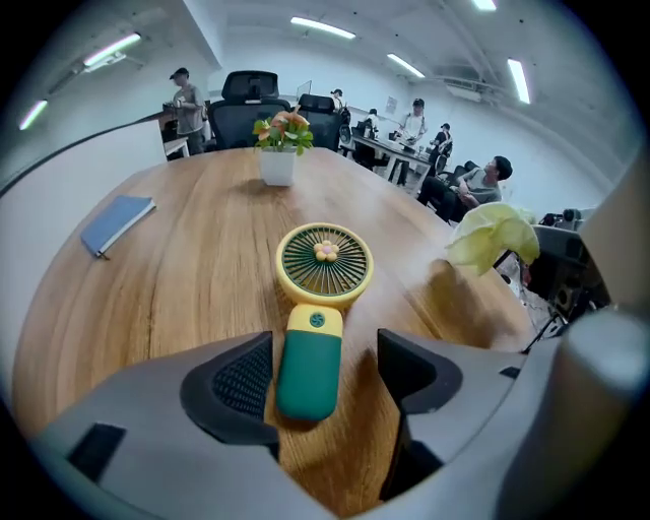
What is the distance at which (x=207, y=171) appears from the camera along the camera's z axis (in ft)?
1.12

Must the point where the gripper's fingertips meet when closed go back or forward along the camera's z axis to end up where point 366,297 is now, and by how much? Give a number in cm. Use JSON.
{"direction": "forward", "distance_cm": 4.0}

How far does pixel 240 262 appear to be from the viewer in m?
0.15

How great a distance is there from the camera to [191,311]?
11.0 centimetres

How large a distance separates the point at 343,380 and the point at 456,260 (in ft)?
0.74

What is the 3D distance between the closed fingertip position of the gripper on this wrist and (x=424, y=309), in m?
0.11

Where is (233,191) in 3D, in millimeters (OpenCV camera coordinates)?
(-182, -132, 264)

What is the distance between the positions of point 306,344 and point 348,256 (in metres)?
0.06

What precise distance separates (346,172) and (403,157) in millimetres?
1783

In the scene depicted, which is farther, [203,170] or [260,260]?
[203,170]

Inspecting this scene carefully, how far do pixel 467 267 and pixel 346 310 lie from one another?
0.817ft

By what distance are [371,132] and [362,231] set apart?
9.881 feet

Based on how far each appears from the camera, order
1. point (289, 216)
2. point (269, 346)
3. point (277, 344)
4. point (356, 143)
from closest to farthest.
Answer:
point (269, 346), point (277, 344), point (289, 216), point (356, 143)

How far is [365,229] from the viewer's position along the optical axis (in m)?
0.23

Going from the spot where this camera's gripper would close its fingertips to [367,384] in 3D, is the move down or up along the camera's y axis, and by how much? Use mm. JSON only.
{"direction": "down", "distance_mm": 43}

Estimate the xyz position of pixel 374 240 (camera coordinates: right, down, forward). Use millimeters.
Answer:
(72, -26, 217)

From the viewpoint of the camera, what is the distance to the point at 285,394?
61 mm

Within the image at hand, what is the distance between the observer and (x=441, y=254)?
8.86 inches

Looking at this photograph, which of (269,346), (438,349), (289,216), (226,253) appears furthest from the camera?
(289,216)

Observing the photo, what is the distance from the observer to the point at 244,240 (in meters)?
0.18

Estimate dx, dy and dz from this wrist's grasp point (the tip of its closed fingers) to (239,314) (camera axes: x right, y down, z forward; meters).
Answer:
(-0.082, -0.005, 0.009)

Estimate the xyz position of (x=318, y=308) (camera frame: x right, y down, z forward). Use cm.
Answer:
(-0.4, 3.3, 9.9)

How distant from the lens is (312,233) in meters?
0.12

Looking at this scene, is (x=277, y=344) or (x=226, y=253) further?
(x=226, y=253)

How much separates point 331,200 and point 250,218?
0.15 meters

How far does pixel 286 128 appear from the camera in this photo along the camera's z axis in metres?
0.22

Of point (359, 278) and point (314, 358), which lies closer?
point (314, 358)
